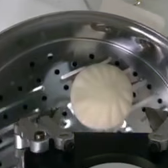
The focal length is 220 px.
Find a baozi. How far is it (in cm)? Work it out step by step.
Pixel: (102, 96)
Endpoints: (70, 95), (132, 95)
Span in the image = 132 - 70 = 62 px
Actual span ~ 7.0 cm
Distance = focal length * actual span / span in the image = 220 * 7.0 / 62 = 24.8 cm
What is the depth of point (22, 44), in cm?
25.6
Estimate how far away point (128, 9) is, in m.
0.253
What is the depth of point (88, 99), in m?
0.238
